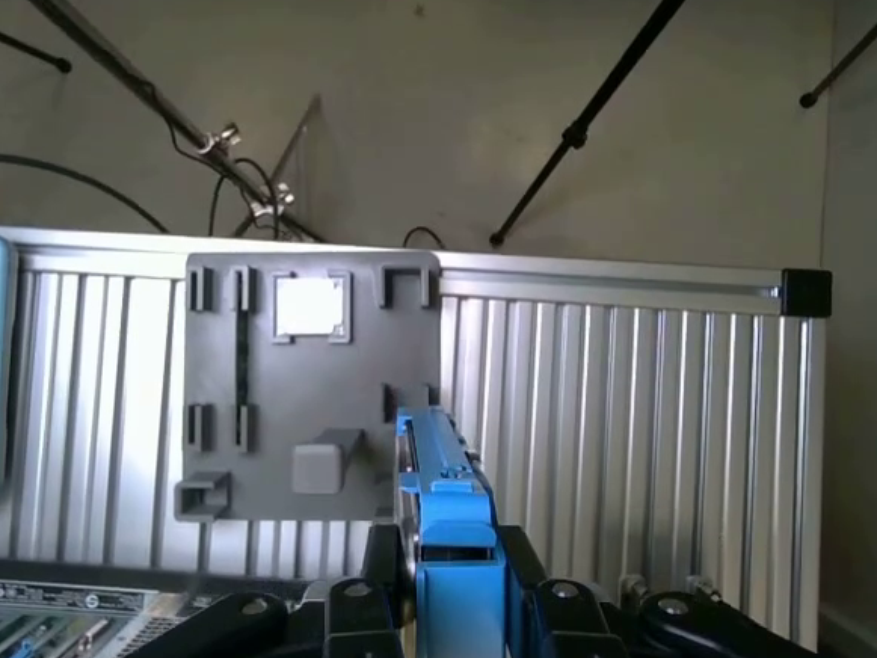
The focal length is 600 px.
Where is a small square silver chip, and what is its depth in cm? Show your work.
Pixel: (307, 304)
Edges: (275, 307), (344, 307)
Size in pixels = 344 − 275 = 69 px
Physical size ≈ 5.5 cm
Depth = focal length × physical size / size in pixels = 600 × 5.5 / 69 = 47.8 cm
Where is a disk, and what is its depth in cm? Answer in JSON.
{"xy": [453, 533], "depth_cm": 11.8}
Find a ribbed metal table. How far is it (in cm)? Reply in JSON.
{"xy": [630, 436], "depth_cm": 48.2}
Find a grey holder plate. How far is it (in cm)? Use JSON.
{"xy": [310, 453], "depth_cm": 34.2}
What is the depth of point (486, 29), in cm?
136.8
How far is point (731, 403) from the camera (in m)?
0.482
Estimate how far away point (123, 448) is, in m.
0.488
